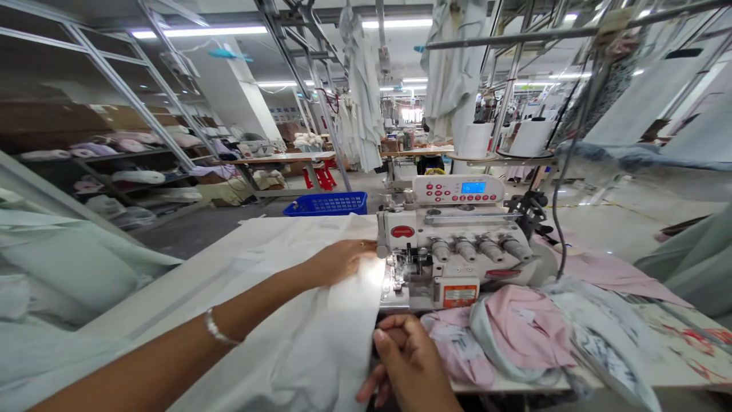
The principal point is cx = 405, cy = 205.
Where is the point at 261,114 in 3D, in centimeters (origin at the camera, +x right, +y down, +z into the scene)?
(-282.7, -237.9, 357.7)

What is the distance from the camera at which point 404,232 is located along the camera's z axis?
25.9 cm

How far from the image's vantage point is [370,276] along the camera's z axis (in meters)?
0.291

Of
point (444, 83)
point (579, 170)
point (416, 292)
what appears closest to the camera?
point (416, 292)

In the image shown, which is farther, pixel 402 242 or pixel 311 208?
pixel 311 208

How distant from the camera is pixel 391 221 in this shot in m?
0.254

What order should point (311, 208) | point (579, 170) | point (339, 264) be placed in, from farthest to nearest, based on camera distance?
point (311, 208)
point (579, 170)
point (339, 264)

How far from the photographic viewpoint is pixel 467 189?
0.312m

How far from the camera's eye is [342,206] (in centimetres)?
217.5

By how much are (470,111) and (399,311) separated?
955 mm

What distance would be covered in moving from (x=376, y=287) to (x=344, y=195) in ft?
6.317

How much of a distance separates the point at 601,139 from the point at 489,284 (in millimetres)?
417

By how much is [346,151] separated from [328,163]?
229.2 centimetres

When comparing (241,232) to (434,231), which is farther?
(241,232)

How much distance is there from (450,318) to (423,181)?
0.962ft

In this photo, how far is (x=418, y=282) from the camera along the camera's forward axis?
301mm

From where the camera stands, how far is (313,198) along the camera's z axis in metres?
2.097

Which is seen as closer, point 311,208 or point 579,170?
point 579,170

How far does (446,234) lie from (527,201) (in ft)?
0.576

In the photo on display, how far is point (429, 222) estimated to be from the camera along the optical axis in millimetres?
278

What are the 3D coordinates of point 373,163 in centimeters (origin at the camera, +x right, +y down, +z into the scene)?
(-26.3, -46.5, 150.7)

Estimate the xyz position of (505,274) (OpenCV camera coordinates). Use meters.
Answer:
(0.166, 0.149, 0.303)

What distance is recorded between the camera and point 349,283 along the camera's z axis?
0.279 metres
